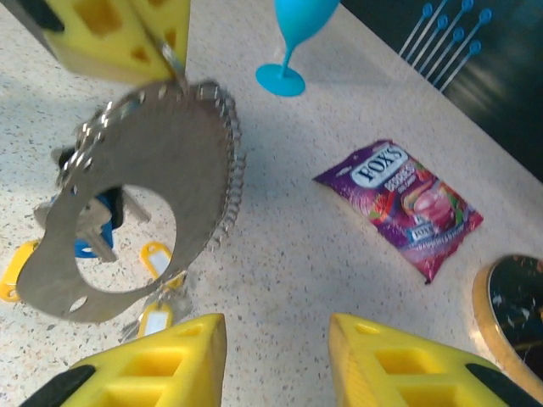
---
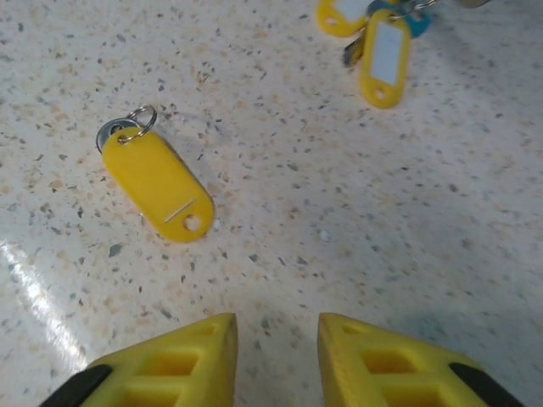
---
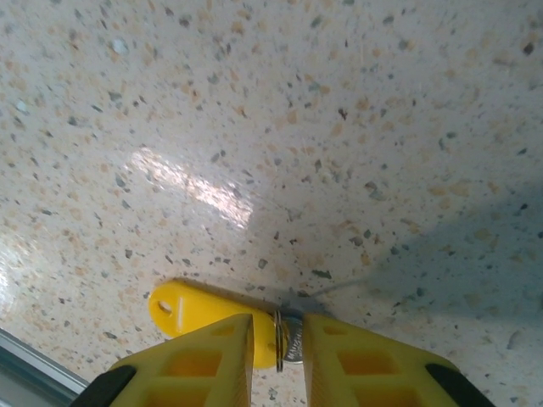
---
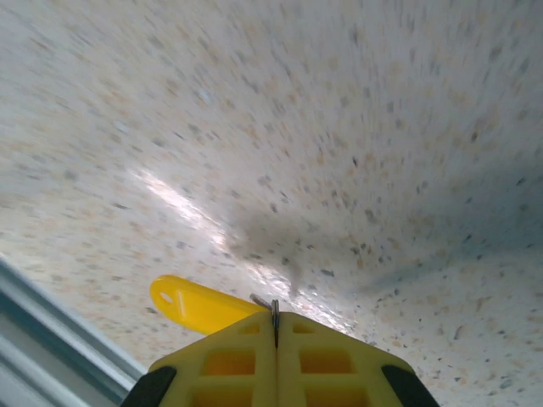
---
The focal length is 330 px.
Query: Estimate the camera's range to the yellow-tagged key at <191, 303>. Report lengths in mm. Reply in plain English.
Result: 135 millimeters from the camera.
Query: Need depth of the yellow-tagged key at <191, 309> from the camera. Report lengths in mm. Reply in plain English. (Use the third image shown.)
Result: Close to 107 millimeters.
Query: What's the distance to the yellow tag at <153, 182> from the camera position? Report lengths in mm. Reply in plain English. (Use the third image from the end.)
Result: 119 millimeters.
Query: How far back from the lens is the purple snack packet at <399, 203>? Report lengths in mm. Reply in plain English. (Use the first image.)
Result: Approximately 357 millimeters.
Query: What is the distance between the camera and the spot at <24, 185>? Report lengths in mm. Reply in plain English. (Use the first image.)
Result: About 291 millimeters.
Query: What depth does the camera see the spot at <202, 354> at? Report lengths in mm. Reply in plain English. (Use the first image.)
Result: That's 69 millimeters.
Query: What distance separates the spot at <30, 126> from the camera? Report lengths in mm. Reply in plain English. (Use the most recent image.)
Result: Looks like 153 millimeters.
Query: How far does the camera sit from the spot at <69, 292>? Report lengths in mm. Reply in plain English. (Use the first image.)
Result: I'd estimate 135 millimeters.
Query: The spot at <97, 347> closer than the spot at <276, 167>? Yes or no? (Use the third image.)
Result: no
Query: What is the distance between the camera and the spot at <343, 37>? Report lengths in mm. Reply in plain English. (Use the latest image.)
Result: The camera is 117 millimeters from the spot at <343, 37>.
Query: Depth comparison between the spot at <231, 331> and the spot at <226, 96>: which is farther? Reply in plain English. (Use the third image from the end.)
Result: The spot at <226, 96> lies farther out.
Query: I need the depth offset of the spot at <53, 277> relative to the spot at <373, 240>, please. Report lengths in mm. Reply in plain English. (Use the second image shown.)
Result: My estimate is -20 millimeters.
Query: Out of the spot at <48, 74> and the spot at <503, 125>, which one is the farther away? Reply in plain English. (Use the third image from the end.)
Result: The spot at <503, 125> is the farther one.
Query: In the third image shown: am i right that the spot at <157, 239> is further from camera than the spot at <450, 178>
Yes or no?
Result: yes
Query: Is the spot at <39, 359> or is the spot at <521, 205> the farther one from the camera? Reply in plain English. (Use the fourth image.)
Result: I'd go with the spot at <39, 359>.
